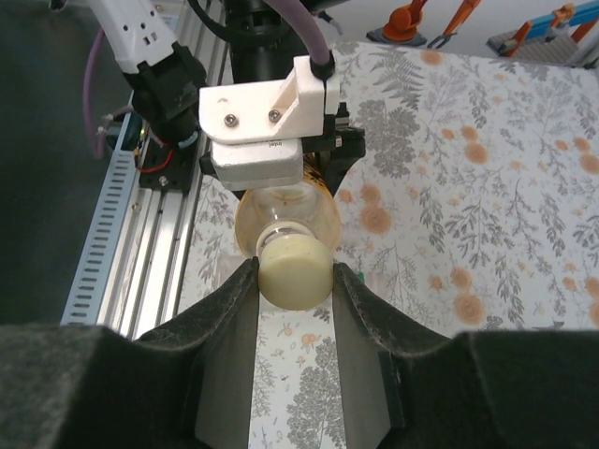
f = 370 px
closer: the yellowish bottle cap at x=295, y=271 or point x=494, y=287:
The yellowish bottle cap at x=295, y=271
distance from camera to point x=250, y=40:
22.0 cm
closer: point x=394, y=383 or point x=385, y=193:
Point x=394, y=383
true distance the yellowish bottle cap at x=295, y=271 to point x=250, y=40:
15.4 cm
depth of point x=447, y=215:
54.9 cm
